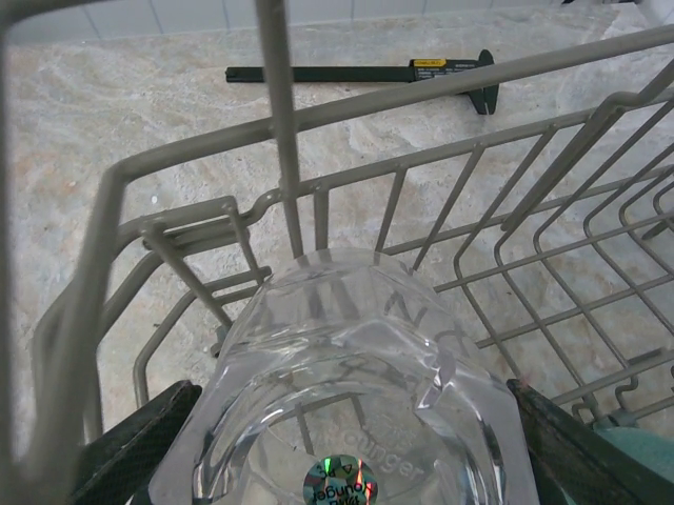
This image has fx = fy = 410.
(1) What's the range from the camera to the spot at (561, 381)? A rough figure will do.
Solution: 10 in from the camera.
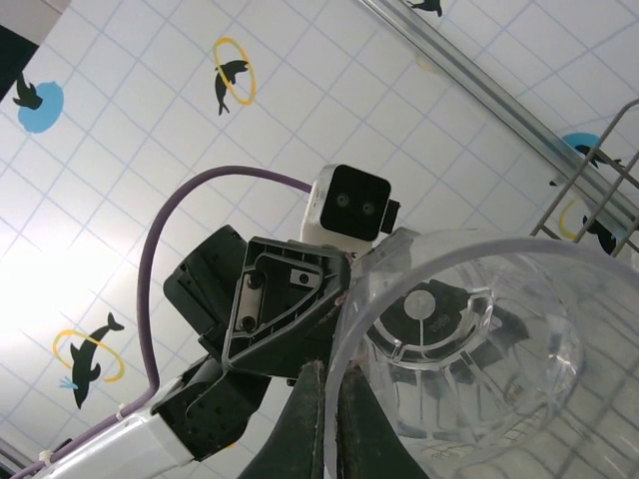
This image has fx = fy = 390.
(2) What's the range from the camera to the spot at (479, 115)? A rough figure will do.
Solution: 26 in from the camera.
